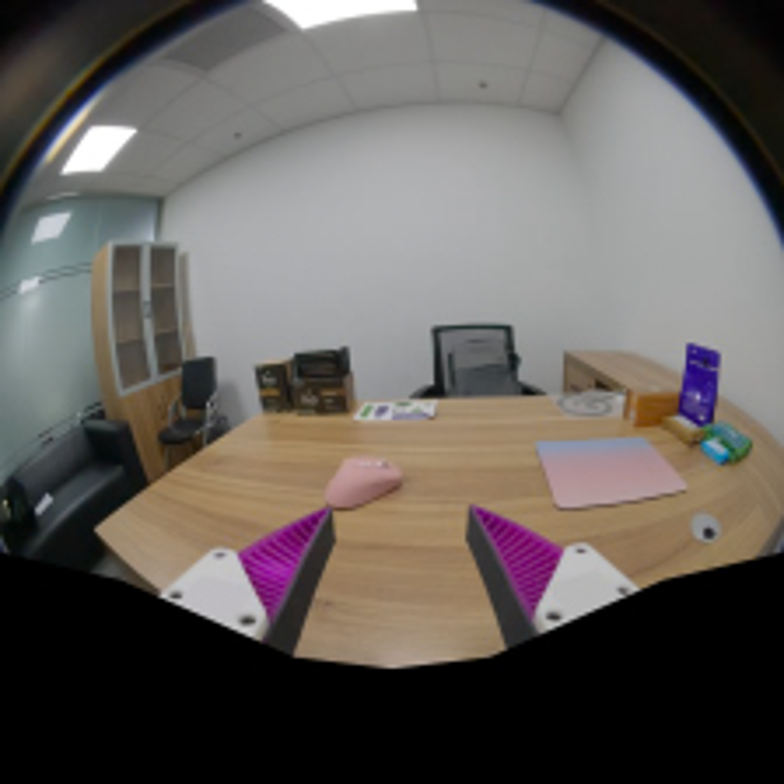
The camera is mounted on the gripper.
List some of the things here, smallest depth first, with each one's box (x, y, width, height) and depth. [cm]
1. pink and blue mousepad: [536, 438, 150, 70]; 39.7 cm
2. pink computer mouse: [326, 458, 76, 50]; 42.1 cm
3. black and brown box: [294, 374, 60, 42]; 79.3 cm
4. black and brown box: [256, 360, 38, 53]; 82.2 cm
5. wooden cabinet: [564, 354, 62, 38]; 124.3 cm
6. black mesh office chair: [413, 326, 133, 73]; 138.1 cm
7. black mesh office chair: [158, 357, 59, 109]; 220.2 cm

